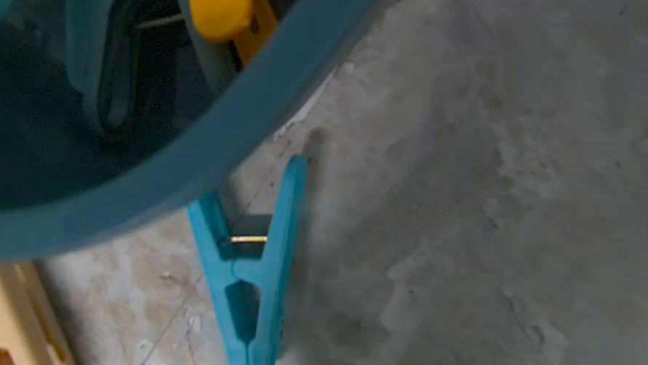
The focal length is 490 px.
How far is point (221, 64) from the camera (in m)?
0.104
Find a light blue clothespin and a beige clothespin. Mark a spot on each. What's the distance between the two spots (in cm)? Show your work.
Light blue clothespin: at (235, 267), depth ≈ 11.3 cm
Beige clothespin: at (6, 343), depth ≈ 12.0 cm
Offset across the image ≈ 6.0 cm
Depth offset = 12.0 − 11.3 = 0.7 cm
Total distance = √(offset across the image² + depth offset²) = √(6.0² + 0.7²) = 6.0 cm
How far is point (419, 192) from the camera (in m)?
0.114
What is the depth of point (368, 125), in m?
0.115
